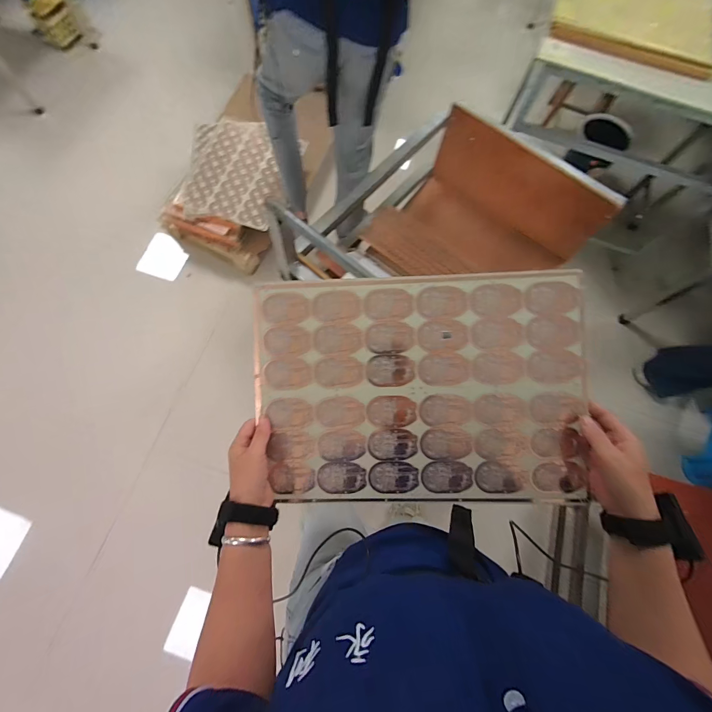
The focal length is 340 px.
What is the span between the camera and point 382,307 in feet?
1.511

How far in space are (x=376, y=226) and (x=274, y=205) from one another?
426mm

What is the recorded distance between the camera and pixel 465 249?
49.86 inches

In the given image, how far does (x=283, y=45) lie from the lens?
0.865 meters

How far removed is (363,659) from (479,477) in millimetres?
288

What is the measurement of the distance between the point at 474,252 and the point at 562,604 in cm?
117.2

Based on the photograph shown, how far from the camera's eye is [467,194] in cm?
116.2

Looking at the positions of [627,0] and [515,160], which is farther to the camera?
[627,0]

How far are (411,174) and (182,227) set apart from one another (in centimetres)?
97.5

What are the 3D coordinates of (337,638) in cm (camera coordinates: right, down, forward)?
(-1.3, 19.2, 23.0)

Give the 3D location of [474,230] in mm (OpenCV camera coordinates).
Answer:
(423, -451, 1212)

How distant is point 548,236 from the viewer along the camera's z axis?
1.101 m

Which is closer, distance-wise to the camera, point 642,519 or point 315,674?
point 315,674

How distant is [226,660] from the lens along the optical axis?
1.075 ft

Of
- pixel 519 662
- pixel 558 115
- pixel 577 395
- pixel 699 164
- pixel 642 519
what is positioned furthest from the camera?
pixel 558 115

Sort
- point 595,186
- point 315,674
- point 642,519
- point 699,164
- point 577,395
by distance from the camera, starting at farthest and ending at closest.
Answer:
point 699,164 → point 595,186 → point 577,395 → point 642,519 → point 315,674

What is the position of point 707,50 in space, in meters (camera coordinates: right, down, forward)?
(1.212, -1.056, 1.166)

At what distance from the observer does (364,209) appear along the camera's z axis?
1.411m

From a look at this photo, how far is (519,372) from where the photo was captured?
0.448m

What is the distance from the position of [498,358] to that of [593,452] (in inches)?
6.20

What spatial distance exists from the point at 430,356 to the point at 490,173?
0.915m

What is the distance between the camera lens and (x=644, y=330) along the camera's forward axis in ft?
5.283

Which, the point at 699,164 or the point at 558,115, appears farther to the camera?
the point at 558,115
